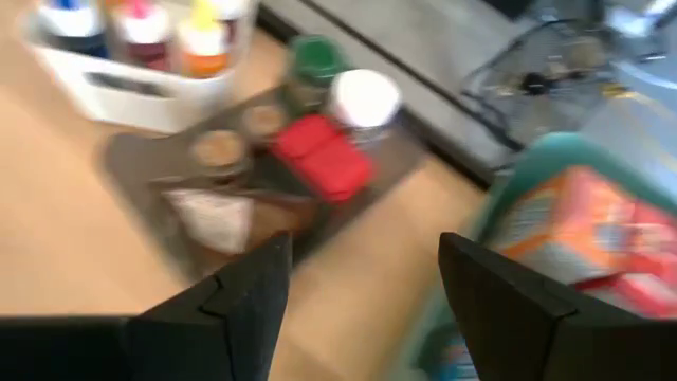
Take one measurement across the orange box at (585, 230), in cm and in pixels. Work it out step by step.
Actual span ≈ 8.1 cm
Endpoints: (520, 198), (624, 250)
Span in pixels = √((624 − 520)² + (250 − 198)²) = 116 px
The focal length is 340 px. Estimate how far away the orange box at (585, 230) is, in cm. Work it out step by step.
Depth = focal length × actual span / span in pixels = 340 × 8.1 / 116 = 23.7 cm
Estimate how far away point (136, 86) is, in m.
0.261
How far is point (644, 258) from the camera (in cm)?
21.3
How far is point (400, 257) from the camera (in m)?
0.314
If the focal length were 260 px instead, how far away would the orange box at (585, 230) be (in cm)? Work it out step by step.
Depth = focal length × actual span / span in pixels = 260 × 8.1 / 116 = 18.2 cm
